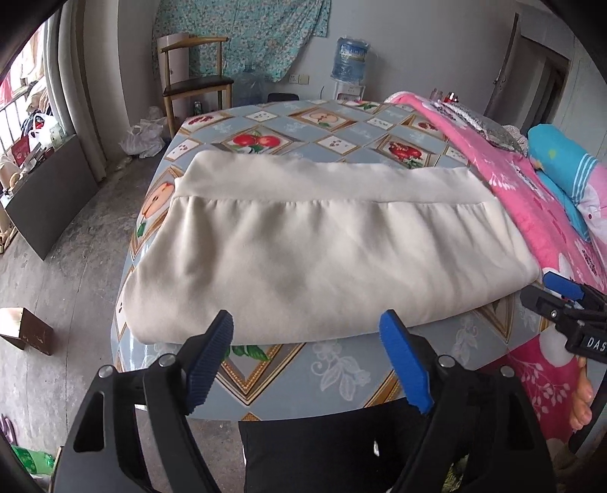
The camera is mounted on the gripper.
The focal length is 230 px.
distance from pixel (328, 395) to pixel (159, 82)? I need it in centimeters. 203.0 centimetres
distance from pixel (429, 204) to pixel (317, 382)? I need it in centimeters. 23.2 centimetres
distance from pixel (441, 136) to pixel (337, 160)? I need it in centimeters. 35.4 centimetres
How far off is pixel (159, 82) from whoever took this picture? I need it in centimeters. 112.9 centimetres
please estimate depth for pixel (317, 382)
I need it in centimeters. 16.1 centimetres
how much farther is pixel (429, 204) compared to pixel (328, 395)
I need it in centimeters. 9.2 centimetres
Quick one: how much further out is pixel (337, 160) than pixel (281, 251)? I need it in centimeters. 16.0 centimetres
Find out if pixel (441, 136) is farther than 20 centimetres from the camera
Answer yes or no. yes
